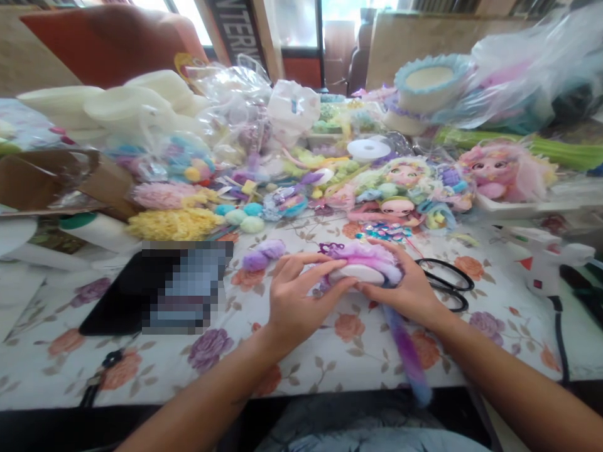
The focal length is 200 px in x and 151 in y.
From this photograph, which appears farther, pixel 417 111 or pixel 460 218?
pixel 417 111

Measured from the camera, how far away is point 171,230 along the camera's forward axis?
1.130 ft

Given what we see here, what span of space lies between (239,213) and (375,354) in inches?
13.59

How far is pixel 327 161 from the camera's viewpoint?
0.411 meters

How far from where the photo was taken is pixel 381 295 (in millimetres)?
204

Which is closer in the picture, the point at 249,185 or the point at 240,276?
the point at 240,276

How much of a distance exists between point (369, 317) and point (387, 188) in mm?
278

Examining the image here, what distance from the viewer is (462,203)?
287mm

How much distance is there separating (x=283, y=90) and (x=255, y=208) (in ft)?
1.270

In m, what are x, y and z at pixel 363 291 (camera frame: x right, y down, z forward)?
(0.073, 0.102, 0.220)

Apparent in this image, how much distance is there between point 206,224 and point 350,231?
0.810ft

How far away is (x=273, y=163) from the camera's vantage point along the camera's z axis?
18.77 inches

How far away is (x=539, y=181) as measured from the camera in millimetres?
243

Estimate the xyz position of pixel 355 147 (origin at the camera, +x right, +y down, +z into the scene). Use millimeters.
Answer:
(119, -225, 411)

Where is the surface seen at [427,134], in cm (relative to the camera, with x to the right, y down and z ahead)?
(32.9, -31.8, 46.1)

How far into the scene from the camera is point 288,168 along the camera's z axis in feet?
1.460

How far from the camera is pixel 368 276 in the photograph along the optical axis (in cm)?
22.3

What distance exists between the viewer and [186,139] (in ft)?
1.379

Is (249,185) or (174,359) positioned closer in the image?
(174,359)

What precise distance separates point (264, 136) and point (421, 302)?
21.37 inches

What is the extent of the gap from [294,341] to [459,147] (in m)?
0.545
